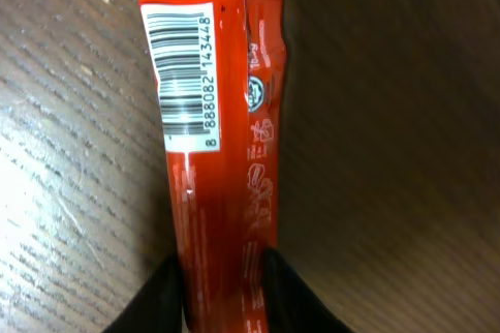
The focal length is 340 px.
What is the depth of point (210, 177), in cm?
7.6
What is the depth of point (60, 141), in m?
0.084
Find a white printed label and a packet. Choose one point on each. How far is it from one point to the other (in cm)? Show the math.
White printed label: at (180, 30), depth: about 6.9 cm
Packet: at (212, 11), depth: about 6.8 cm
Difference across the image: about 0.7 cm
Depth difference = 6.9 - 6.8 = 0.1 cm
Straight-line distance = sqrt(difference across the image^2 + depth difference^2) = sqrt(0.7^2 + 0.1^2) = 0.7 cm
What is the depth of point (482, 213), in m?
0.107
